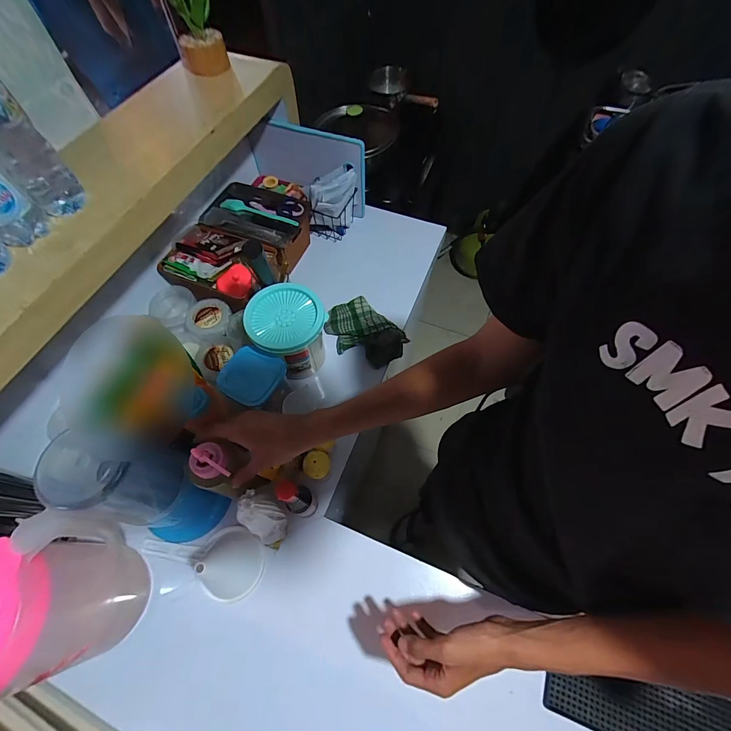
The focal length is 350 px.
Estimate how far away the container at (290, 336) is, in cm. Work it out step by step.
Opposite edges: (290, 282), (290, 379)
True span ≈ 18.1 cm
Span in pixels = 379 - 282 = 97 px
Distance = focal length × true span / span in pixels = 350 × 18.1 / 97 = 65.3 cm
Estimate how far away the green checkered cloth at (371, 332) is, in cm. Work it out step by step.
Opposite edges: (331, 308), (393, 361)
True span ≈ 16.6 cm
Span in pixels = √((393 - 331)² + (361 - 308)²) = 82 px
Distance = focal length × true span / span in pixels = 350 × 16.6 / 82 = 70.9 cm
